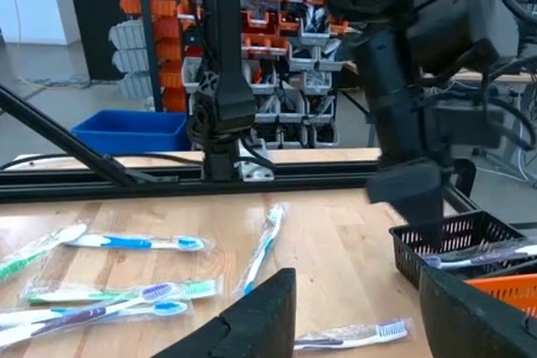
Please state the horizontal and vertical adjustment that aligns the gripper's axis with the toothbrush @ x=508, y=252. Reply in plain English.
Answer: It's 20.2 centimeters right and 13.4 centimeters down in the gripper's frame.
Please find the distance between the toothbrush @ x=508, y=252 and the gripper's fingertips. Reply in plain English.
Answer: My estimate: 38.1 centimeters.
